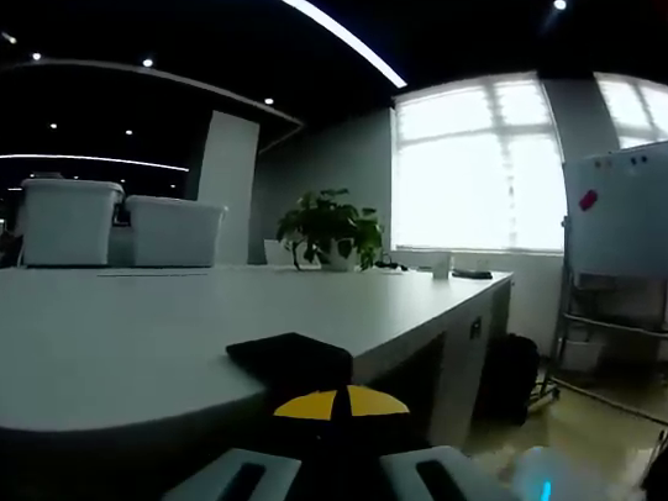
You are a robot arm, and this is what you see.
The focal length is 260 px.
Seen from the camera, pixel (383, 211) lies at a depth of 2881 millimetres.
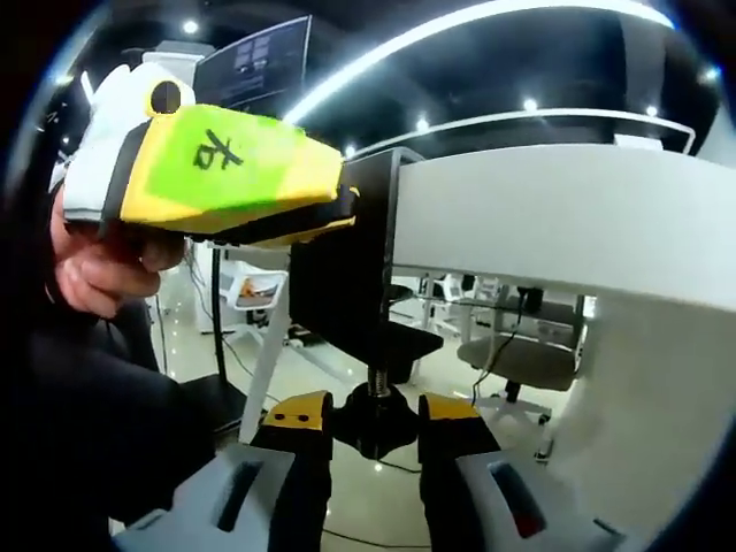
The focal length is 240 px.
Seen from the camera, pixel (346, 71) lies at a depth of 1799 millimetres.
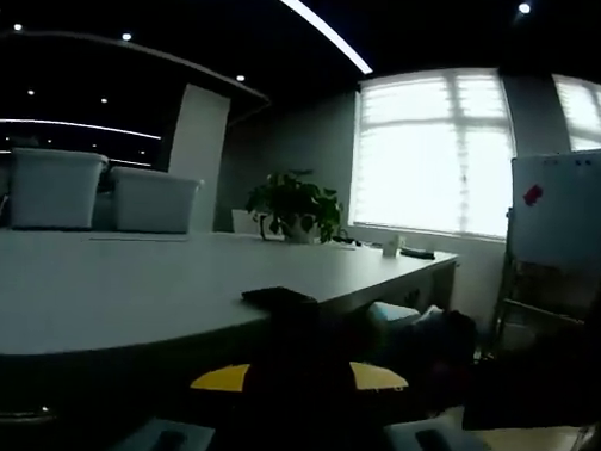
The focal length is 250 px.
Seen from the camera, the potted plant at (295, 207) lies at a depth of 1075 millimetres.
